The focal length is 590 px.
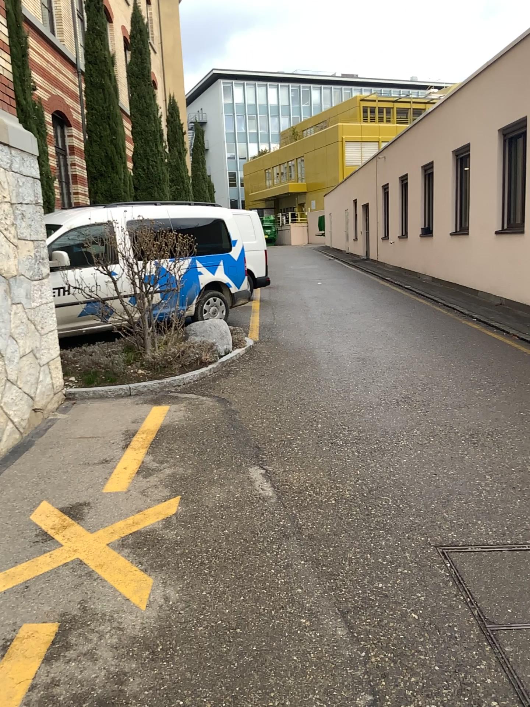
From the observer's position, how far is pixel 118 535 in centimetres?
287

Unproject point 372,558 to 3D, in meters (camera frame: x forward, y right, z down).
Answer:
(2.73, 0.51, 0.99)

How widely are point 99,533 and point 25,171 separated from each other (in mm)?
3047

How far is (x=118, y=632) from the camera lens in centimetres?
226

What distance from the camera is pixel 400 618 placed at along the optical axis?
231 cm

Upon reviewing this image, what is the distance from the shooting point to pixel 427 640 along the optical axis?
2.19 metres

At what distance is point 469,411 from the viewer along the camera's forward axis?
15.8ft

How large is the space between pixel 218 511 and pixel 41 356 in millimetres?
2348

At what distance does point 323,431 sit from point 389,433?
483 mm

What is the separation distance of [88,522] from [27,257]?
2.39 metres

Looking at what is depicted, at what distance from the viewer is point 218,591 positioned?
2.51m

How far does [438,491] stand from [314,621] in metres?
1.38

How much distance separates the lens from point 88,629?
7.48ft

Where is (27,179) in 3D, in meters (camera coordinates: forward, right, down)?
(4.60, -1.85, -1.30)

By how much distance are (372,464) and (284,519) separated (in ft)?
2.96

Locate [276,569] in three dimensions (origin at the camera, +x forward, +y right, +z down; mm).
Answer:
(2664, 55, 1013)

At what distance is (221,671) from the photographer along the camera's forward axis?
6.78 ft

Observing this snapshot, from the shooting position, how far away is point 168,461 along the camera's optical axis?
390cm
